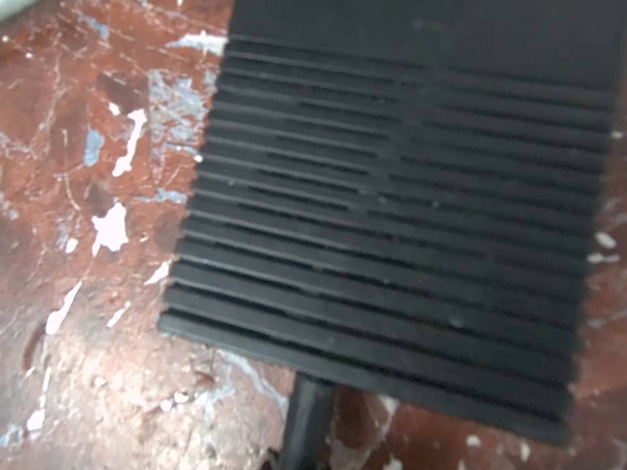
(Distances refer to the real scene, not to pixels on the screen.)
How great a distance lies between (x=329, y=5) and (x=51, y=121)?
0.079 m

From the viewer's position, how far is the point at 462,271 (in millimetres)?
73

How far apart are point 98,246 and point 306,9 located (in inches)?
2.83

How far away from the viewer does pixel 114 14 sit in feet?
0.378

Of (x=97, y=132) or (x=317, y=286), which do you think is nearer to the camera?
(x=317, y=286)

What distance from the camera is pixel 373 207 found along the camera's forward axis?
7.6cm

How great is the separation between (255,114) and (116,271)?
5.5 centimetres

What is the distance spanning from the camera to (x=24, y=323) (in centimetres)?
11.3

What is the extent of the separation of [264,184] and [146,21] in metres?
0.065

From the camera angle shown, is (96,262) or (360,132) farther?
(96,262)

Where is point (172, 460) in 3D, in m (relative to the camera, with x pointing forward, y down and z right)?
(0.105, 0.047, -0.032)

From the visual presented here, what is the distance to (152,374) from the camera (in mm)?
107

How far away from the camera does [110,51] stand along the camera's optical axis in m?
0.115

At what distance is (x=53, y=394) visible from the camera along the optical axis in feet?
0.362

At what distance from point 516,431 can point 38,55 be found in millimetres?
134

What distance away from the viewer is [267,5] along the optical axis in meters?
0.085

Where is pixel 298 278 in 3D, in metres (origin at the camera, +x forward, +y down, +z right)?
(0.076, 0.006, -0.003)

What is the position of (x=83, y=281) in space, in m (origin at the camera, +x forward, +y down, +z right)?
(0.111, 0.011, -0.057)

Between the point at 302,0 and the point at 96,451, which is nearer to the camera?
the point at 302,0

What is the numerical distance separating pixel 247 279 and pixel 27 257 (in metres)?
0.071

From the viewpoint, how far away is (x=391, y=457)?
0.099m
